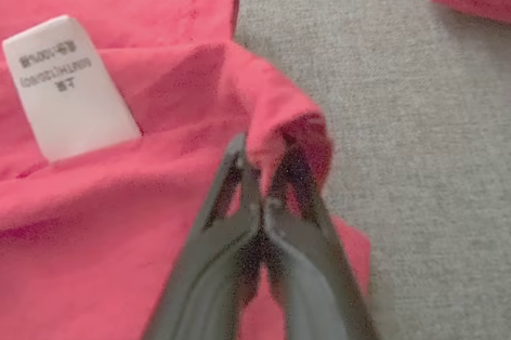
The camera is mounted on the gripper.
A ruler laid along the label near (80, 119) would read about 3.3 centimeters.
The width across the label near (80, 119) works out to 2.2 centimeters.
